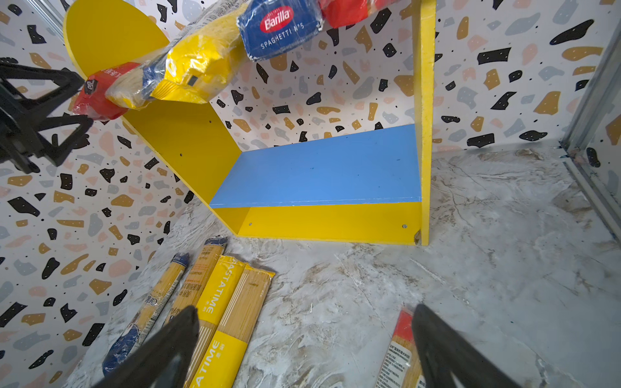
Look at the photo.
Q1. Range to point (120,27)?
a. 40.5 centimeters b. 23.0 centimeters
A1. a

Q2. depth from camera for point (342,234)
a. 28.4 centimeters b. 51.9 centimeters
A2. b

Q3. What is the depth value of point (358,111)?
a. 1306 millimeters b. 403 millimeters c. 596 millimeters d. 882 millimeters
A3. c

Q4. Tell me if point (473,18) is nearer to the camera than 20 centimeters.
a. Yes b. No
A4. b

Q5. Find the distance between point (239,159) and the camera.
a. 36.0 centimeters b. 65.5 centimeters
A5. b

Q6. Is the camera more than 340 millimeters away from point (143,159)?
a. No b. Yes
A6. b

